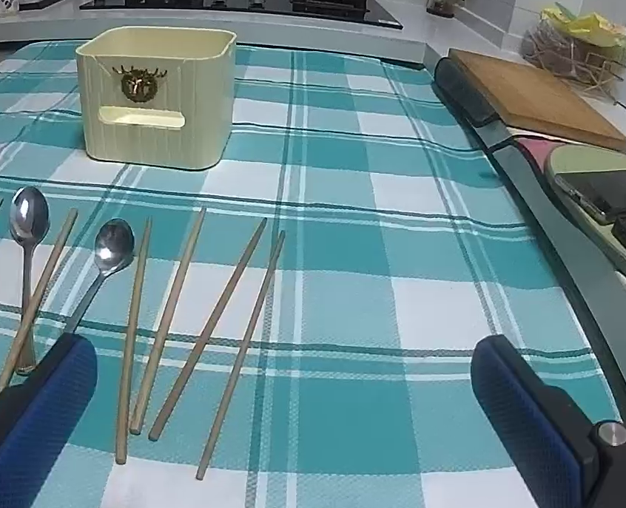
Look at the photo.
Input: Depth of the point at (496, 505) from the viewer? Measure in mm. Tell me briefly.
Output: Approximately 228 millimeters.
Input: I'm wondering how far the point at (189, 177) is from the point at (415, 245). Measure in mm. Tell me briefly.
Output: 239 millimeters
Input: Now find how far the point at (219, 205) is from the point at (292, 220). Measure in mm. Tell me briefly.
Output: Best guess: 73 millimeters.
Input: What distance separates the point at (122, 100) from the camera? Measure in mm. Tell me briefly.
Output: About 416 millimeters.
Input: how far apart the point at (496, 505) and the point at (271, 318)
Measure in mm. Answer in a sentence.
Output: It's about 205 millimeters.
Input: Guess how far the point at (292, 220) is from the lens. Measure in mm. Tell me briefly.
Output: About 425 millimeters from the camera.
Input: Quick one: depth of the point at (189, 177)? Measure in mm. Tell me briefly.
Output: Around 458 millimeters.
